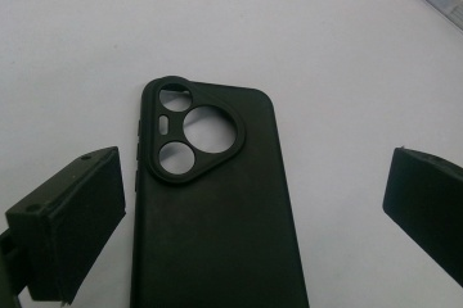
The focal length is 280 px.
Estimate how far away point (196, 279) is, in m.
0.121
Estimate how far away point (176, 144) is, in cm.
15.3
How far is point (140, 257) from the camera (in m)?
0.119
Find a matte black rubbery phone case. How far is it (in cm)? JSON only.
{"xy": [216, 252], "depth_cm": 12.8}
